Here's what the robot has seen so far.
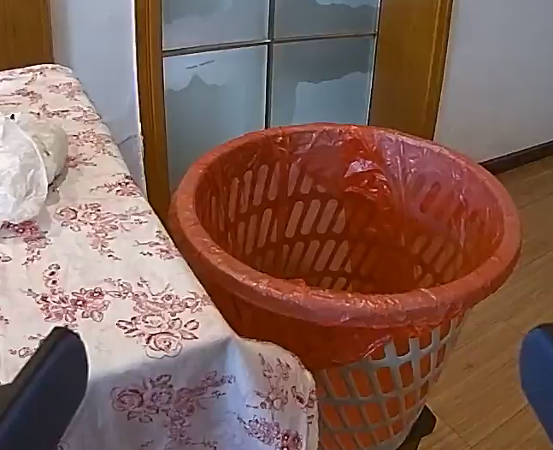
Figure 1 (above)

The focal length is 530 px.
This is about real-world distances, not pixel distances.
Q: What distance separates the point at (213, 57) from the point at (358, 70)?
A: 59.7 cm
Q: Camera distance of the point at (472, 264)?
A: 45.7 cm
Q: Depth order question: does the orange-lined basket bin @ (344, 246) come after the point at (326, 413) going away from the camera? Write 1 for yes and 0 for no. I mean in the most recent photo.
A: 1
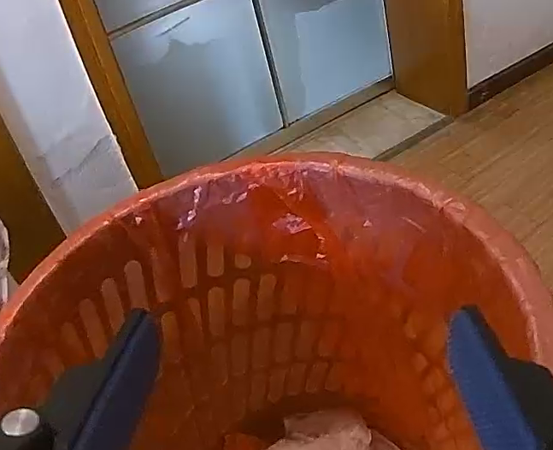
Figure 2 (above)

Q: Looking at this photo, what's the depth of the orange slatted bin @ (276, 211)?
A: 31.5 cm
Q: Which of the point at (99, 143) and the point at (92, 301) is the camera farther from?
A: the point at (99, 143)
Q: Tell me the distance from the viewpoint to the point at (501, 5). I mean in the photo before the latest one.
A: 170.5 cm
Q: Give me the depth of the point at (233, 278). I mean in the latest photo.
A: 35.1 cm
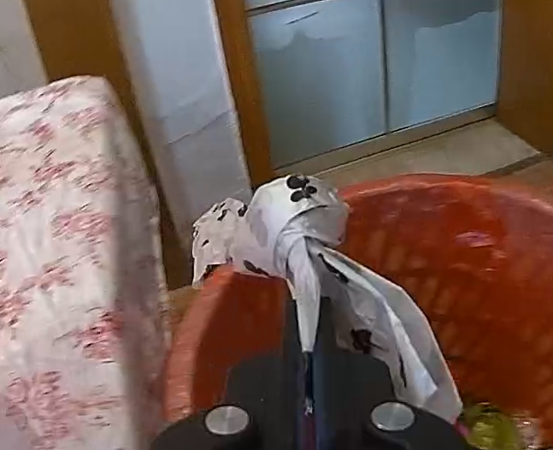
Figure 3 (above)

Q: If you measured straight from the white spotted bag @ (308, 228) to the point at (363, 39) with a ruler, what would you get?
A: 146.7 cm
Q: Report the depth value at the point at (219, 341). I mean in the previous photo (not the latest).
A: 37.7 cm
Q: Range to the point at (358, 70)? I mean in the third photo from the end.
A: 189.5 cm
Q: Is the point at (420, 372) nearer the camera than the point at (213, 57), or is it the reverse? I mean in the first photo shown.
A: the point at (420, 372)
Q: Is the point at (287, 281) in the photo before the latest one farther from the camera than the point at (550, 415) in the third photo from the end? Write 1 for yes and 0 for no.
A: 1
